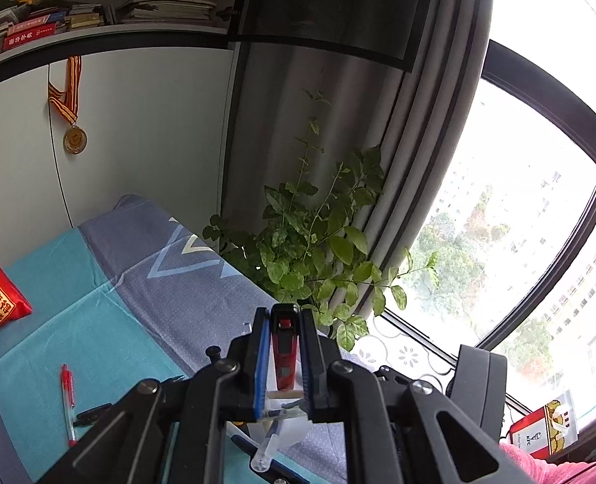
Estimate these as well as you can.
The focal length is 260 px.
The z-distance from the camera to point (322, 190) is 69.5 cm.
Point (155, 180) is at a depth of 64.6 cm.
Measured from the camera, point (82, 223) is 34.0 cm away.
Measured in 3D, the distance from point (82, 223) to point (293, 133) is 58.6 cm.
The distance from the camera to point (496, 211) exceeds that to point (436, 95) by 14.1 cm.
